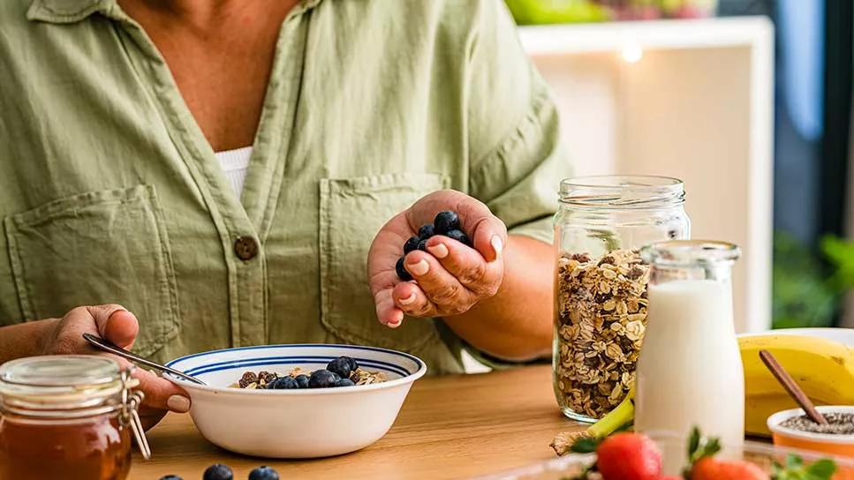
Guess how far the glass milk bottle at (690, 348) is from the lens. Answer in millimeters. about 1102 mm
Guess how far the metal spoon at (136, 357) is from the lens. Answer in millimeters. about 1168 mm
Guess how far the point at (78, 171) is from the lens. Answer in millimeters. about 1435 mm
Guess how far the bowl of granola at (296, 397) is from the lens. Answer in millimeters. about 1144 mm
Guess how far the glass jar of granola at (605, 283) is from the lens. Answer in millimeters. about 1241 mm
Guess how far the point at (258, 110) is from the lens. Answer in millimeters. about 1465 mm
